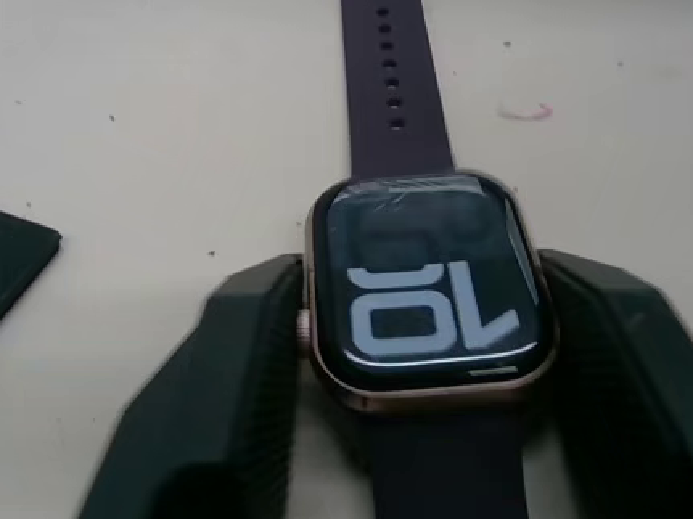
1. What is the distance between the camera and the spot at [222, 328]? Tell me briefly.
Depth: 3.0 in.
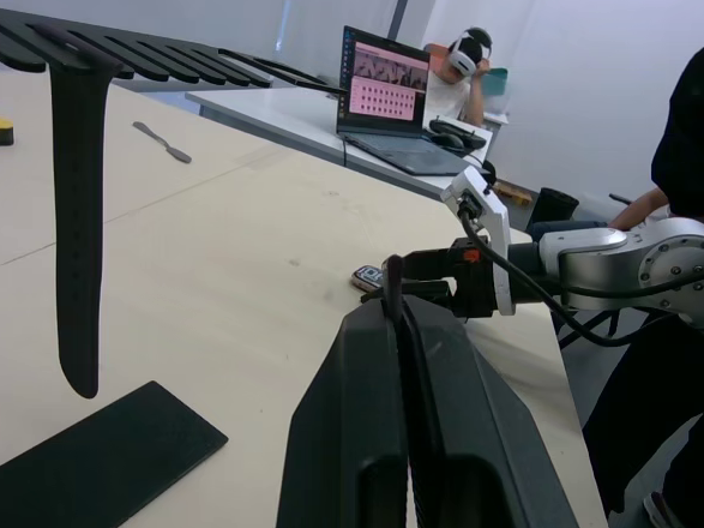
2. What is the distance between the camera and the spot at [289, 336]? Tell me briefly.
Depth: 12.8 in.
